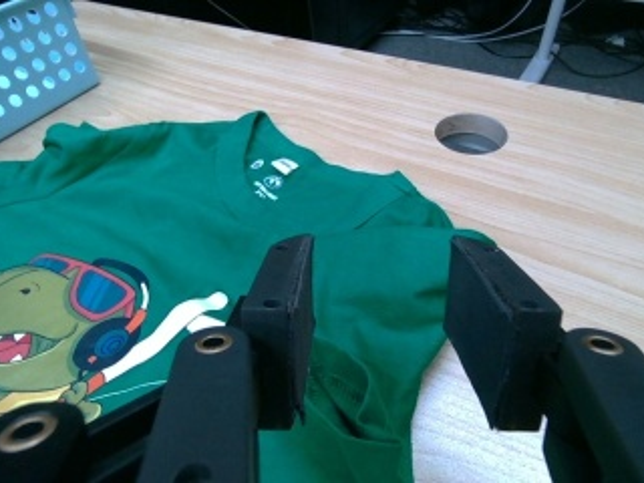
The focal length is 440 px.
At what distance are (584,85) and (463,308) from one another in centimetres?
166.1

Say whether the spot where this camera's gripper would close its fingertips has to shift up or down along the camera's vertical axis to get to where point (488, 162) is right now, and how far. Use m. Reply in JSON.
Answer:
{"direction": "up", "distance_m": 0.060}

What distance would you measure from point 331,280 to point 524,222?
0.119 meters

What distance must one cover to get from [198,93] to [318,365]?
0.280 meters

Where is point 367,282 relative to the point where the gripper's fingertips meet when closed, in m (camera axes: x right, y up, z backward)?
(0.006, -0.010, -0.085)

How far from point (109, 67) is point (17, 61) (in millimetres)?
96

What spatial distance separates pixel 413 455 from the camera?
0.550 ft

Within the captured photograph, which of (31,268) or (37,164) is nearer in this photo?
(31,268)

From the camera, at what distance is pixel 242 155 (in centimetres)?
29.7

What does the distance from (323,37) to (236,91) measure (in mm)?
1192

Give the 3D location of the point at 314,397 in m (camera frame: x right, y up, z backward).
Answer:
(-0.003, -0.064, -0.179)

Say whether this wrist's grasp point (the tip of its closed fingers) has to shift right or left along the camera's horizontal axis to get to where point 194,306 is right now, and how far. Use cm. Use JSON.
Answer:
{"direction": "left", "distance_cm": 7.8}

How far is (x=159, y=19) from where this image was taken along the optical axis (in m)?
0.490

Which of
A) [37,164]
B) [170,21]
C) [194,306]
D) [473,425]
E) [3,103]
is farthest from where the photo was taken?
[170,21]

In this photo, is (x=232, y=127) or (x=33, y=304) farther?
(x=232, y=127)

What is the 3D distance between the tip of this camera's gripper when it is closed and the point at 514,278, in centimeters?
3.9

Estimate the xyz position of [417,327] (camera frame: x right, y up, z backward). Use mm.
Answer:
(41, -37, -187)

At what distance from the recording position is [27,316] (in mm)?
231

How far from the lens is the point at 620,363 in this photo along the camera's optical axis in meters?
0.060

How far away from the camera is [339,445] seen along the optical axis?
169mm

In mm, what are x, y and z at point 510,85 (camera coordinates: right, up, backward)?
(148, 122, -335)

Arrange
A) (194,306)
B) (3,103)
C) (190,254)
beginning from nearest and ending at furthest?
(194,306)
(190,254)
(3,103)

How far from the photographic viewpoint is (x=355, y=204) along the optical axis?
0.837 feet

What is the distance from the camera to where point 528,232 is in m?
0.236

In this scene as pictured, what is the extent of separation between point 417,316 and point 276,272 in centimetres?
11.4

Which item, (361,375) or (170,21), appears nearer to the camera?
(361,375)

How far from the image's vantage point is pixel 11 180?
11.72 inches
